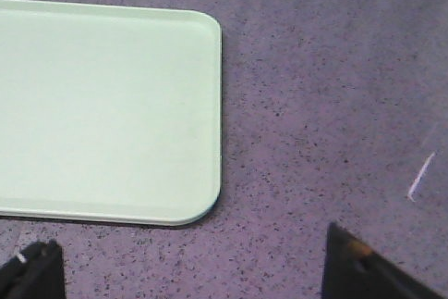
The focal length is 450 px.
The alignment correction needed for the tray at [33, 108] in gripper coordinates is 5.1 inches left and 1.3 inches down.
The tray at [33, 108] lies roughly 11.8 inches from the fingertips.
